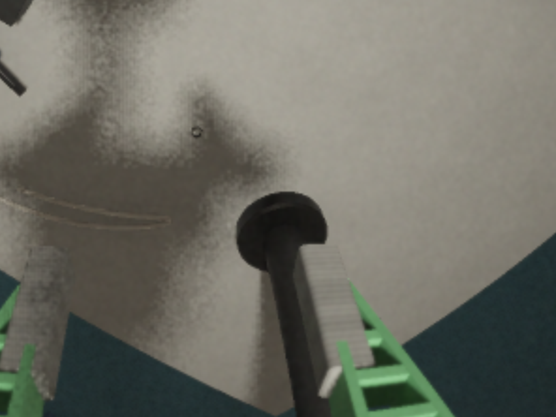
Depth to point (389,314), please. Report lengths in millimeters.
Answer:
roughly 628 millimeters
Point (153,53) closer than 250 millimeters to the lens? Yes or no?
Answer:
no
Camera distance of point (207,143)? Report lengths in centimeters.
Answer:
roughly 43.0 centimeters
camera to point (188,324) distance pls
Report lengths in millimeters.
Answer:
roughly 571 millimeters
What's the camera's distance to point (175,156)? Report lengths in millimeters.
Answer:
roughly 432 millimeters
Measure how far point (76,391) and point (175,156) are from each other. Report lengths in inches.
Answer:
roughly 75.7 inches
